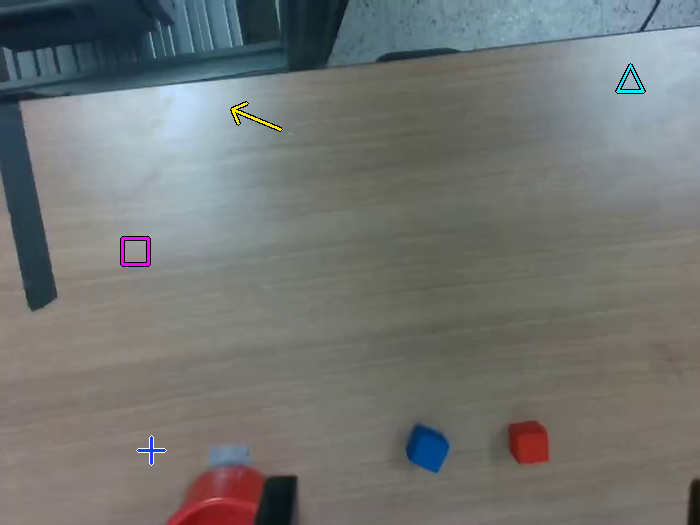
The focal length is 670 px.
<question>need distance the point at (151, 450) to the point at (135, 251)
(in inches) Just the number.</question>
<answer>6.4</answer>
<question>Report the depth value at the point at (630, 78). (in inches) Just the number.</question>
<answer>21.3</answer>
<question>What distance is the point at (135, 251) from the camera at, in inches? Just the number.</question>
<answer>20.6</answer>
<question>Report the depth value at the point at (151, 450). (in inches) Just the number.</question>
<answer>21.6</answer>
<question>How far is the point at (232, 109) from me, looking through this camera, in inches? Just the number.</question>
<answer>20.3</answer>
